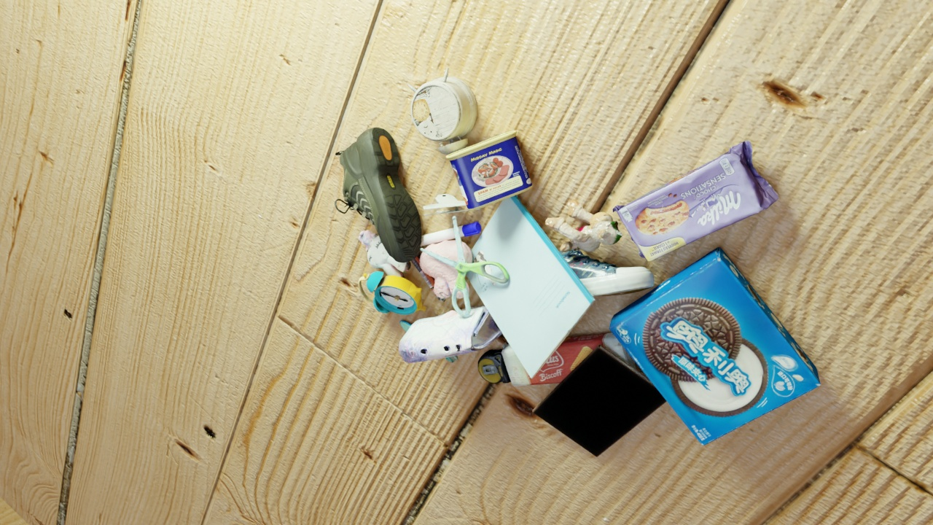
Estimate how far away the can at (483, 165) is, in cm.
105.6
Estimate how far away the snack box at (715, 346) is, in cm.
99.1
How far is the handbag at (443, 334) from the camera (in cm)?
117.6
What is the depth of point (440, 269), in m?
1.147
